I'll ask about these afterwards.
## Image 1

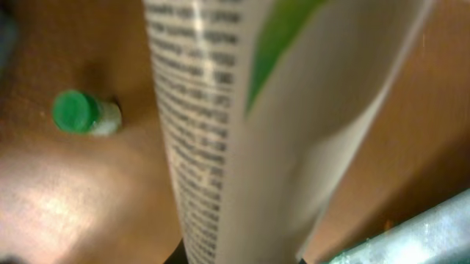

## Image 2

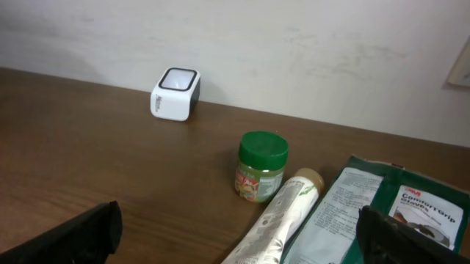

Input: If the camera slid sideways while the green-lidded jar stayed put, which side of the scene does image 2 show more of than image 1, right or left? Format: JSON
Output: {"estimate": "left"}
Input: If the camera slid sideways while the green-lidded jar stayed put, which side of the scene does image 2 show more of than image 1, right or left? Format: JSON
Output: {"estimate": "left"}
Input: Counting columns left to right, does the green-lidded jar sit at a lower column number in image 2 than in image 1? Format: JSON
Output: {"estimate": "no"}
